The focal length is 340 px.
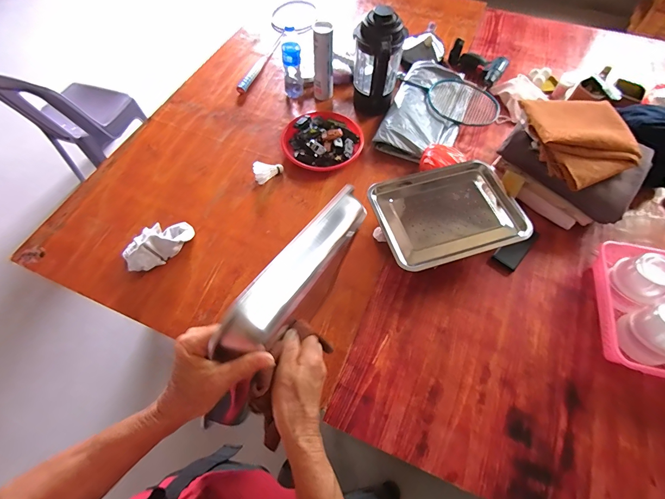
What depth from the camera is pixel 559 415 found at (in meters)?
0.706

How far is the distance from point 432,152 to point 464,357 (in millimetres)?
572

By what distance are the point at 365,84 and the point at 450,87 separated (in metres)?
0.313

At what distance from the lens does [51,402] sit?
47.69 inches

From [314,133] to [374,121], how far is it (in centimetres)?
21.8

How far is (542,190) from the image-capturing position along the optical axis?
0.894m

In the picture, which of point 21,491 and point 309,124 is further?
point 309,124

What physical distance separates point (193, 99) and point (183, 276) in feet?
2.225

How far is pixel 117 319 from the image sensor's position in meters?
1.274

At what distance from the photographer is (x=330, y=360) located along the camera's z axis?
0.752 meters

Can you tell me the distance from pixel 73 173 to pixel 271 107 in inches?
46.09

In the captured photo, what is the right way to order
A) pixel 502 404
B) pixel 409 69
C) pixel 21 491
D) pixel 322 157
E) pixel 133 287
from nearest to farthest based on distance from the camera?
pixel 21 491 < pixel 502 404 < pixel 133 287 < pixel 322 157 < pixel 409 69

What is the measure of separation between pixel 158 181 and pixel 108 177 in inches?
5.73

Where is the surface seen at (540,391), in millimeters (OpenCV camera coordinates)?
(450, 307, 727)

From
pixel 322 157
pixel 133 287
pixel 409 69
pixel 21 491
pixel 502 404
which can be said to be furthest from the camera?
pixel 409 69

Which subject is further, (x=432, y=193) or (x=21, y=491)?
(x=432, y=193)

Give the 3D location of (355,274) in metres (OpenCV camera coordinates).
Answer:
(0.057, 0.064, 0.851)

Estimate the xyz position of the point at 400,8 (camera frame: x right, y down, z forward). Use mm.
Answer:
(300, -1059, 1481)

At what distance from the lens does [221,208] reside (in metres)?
0.971

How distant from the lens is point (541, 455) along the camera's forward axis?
0.661 metres

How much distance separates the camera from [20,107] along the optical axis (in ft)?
3.876

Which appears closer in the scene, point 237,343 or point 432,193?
point 237,343

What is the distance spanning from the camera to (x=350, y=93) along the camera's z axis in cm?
118.6
